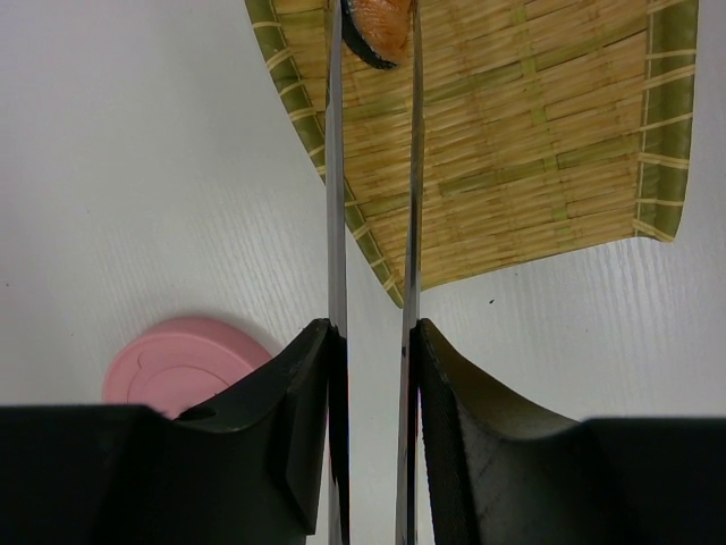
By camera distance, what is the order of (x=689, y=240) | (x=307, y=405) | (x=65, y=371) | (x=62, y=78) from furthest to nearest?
(x=65, y=371)
(x=62, y=78)
(x=689, y=240)
(x=307, y=405)

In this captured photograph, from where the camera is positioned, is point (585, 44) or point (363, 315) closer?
point (585, 44)

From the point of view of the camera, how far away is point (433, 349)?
4.47 inches

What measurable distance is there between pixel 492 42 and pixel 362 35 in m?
0.059

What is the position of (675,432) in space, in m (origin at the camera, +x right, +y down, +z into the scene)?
(0.023, 0.012, 0.033)

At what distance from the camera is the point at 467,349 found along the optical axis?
9.73 inches

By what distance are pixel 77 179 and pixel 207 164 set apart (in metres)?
0.084

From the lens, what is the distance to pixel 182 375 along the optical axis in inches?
10.29

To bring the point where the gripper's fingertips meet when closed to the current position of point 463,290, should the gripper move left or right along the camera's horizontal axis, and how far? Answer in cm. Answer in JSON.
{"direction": "right", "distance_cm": 5.0}

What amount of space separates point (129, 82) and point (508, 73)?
197mm

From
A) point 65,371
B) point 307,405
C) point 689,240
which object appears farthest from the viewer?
point 65,371

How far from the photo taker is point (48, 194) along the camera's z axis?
0.866ft

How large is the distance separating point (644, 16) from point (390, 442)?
0.246m

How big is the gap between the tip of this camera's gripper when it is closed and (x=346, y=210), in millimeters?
73

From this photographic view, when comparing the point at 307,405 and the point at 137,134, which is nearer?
the point at 307,405

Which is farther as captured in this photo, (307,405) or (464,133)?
(464,133)

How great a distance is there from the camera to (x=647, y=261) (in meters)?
0.219

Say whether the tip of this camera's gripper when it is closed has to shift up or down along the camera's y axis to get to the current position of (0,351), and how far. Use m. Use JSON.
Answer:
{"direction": "down", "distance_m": 0.035}

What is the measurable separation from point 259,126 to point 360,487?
22.7 cm

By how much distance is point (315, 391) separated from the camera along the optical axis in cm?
8.7

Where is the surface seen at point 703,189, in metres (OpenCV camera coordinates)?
(0.158, -0.040, 0.206)

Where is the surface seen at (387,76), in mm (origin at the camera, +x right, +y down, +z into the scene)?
(9, -91, 204)

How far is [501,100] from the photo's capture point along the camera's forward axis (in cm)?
19.9

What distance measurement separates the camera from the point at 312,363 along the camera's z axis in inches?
4.09

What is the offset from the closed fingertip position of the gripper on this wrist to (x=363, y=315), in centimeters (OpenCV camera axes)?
(-0.4, 0.5, 10.2)

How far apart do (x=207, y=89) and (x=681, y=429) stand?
9.88 inches

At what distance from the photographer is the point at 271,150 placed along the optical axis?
0.235 meters
